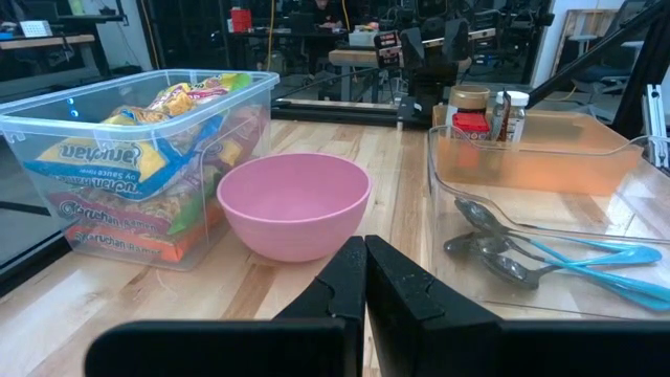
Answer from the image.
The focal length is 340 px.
### What distance separates the spot at pixel (628,124) from the camera?
617 millimetres

### I'd like the distance from the camera to the spot at pixel (241,37).
4780 millimetres

### What's the distance from my viewpoint to the spot at pixel (355,269)?
80 millimetres

### Determine whether the spot at pixel (484,125) is positioned at a distance of less than 760 millimetres from the camera. Reply YES or NO.
YES

### Please tell me the depth of the spot at pixel (280,216) as seen from the camera.
384 millimetres

### the depth at the spot at pixel (176,221)?
309 millimetres

### Report the point-to-point distance between the spot at pixel (176,221) and the spot at pixel (241,37).
5136 millimetres

